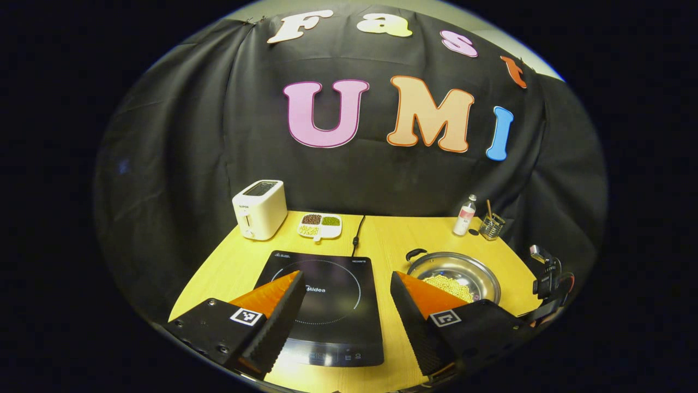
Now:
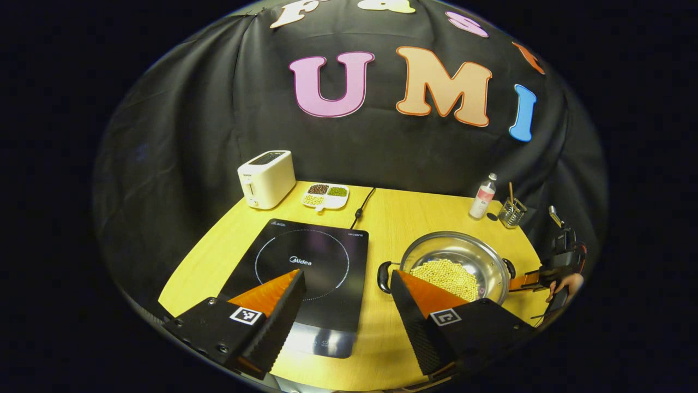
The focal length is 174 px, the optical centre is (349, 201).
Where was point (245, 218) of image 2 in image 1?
[242, 248]
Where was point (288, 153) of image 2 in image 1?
[280, 183]
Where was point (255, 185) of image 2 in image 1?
[252, 217]
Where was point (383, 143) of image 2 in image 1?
[372, 173]
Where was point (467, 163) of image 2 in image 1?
[449, 186]
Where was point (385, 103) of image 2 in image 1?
[376, 134]
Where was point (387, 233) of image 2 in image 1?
[384, 258]
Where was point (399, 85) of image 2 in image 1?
[390, 115]
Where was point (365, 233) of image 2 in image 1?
[367, 259]
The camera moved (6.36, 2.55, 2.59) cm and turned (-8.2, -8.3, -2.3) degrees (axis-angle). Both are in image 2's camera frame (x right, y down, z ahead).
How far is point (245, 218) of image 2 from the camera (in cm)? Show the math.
Match in image 1: (242, 248)
Lens distortion: too large to triangulate
Depth by eye ≈ 48.0 cm
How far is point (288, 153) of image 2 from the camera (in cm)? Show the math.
Match in image 1: (280, 183)
Lens distortion: too large to triangulate
Depth by eye ≈ 56.9 cm
